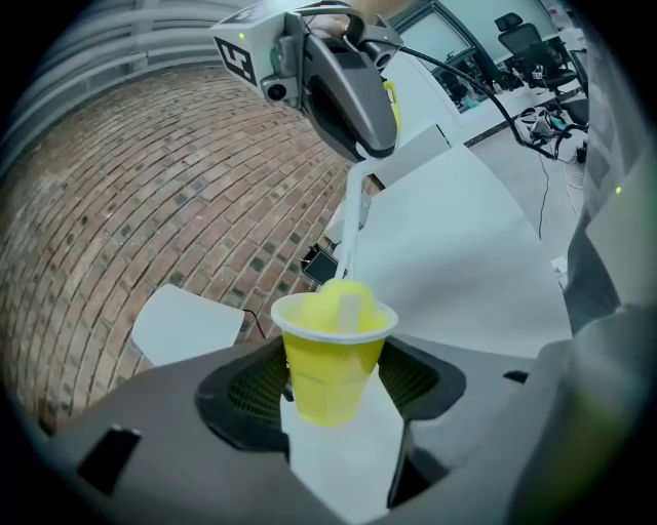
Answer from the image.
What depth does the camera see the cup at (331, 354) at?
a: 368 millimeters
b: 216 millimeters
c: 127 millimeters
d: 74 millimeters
d: 74 millimeters
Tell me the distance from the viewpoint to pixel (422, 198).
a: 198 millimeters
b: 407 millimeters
b: 407 millimeters
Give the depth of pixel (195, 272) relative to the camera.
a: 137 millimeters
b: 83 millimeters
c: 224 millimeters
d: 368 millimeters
d: 368 millimeters
